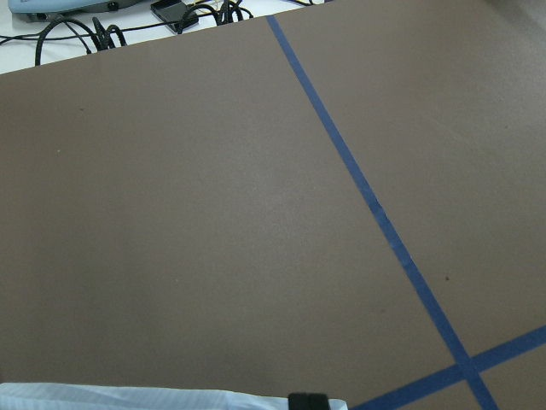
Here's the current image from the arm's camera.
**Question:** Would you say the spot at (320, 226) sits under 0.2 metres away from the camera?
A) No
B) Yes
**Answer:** A

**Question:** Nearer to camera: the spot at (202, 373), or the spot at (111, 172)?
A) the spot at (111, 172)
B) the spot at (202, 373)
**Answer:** B

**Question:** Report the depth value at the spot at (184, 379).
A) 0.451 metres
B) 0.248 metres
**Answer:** B

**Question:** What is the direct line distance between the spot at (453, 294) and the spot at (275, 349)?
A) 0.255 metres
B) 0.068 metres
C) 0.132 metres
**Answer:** C

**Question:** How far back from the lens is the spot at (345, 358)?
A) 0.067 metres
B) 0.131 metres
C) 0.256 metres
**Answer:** C

